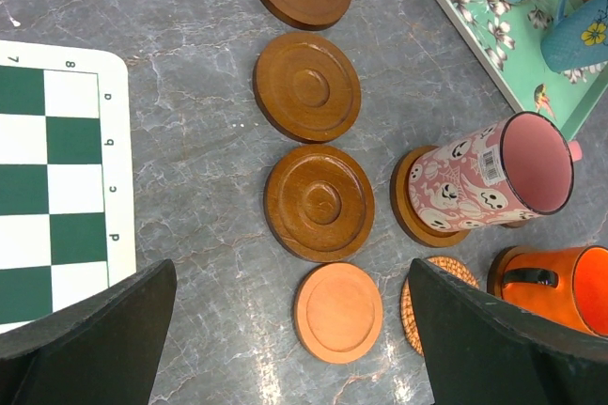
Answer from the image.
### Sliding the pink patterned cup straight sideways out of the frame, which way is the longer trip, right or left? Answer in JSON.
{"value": "left"}

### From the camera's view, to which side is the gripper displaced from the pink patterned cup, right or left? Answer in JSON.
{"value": "left"}

